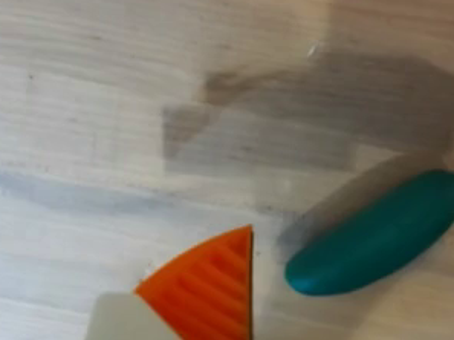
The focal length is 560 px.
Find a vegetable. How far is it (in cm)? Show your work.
Location: (379, 233)
Opposite edges: (361, 209), (399, 268)
Size in pixels = √((399 − 361)² + (268 − 209)²) = 70 px
Actual size ≈ 3.2 cm
Depth = focal length × actual size ÷ size in pixels = 560 × 3.2 ÷ 70 = 25.6 cm
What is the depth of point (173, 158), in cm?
25.2
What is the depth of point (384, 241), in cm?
24.4
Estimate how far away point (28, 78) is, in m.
0.235
